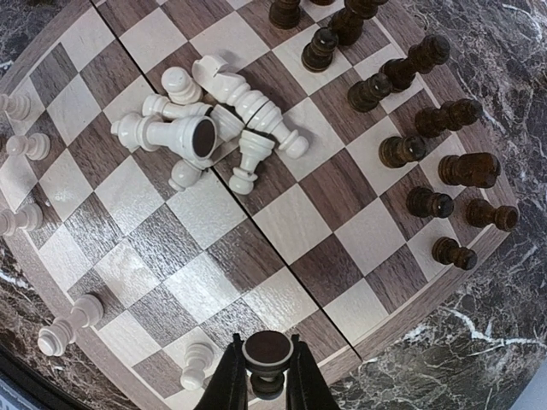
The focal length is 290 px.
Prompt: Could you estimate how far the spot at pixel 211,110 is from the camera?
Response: 12.2 cm.

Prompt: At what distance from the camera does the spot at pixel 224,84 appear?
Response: 11.7 cm.

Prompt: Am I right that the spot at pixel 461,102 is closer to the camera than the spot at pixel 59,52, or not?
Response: Yes.

